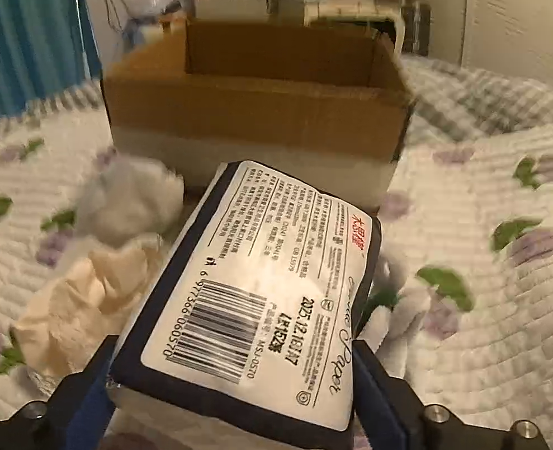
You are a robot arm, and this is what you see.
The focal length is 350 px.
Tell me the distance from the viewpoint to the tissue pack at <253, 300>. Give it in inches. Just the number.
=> 4.0
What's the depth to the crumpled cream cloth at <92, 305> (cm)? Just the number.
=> 14.7
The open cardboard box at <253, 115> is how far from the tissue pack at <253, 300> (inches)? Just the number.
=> 5.7
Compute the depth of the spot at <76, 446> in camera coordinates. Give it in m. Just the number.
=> 0.058
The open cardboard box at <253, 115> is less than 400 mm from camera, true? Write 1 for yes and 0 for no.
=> 1
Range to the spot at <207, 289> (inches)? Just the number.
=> 3.9
